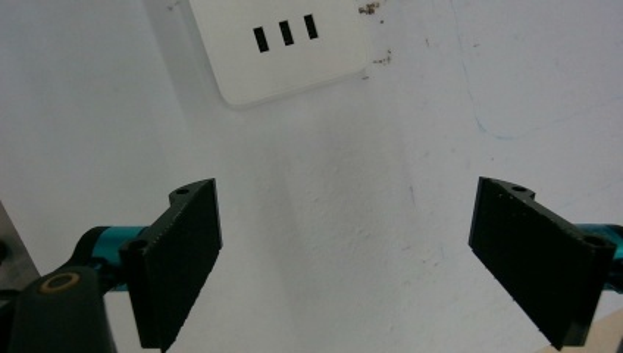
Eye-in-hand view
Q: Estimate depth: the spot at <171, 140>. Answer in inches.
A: 7.4
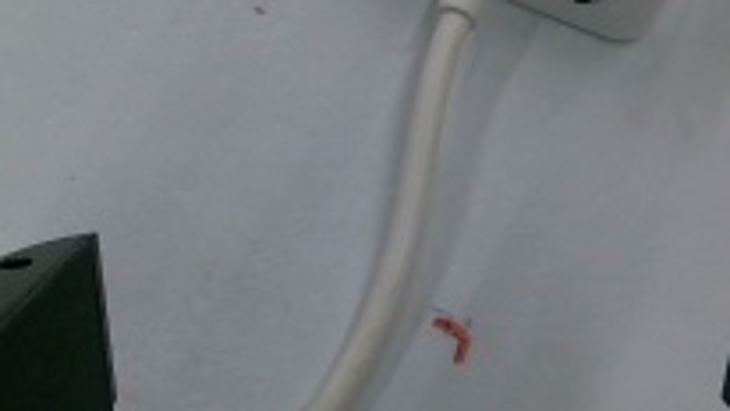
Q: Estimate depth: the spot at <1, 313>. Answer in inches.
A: 3.1
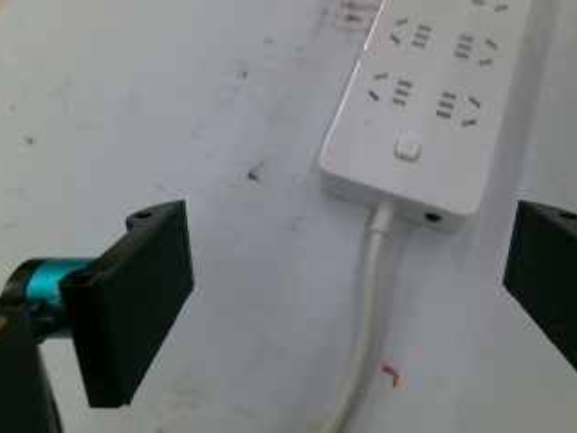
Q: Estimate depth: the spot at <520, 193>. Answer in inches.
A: 8.5
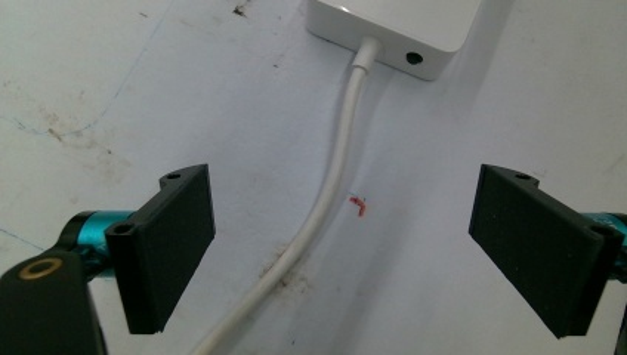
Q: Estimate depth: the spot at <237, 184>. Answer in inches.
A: 6.8
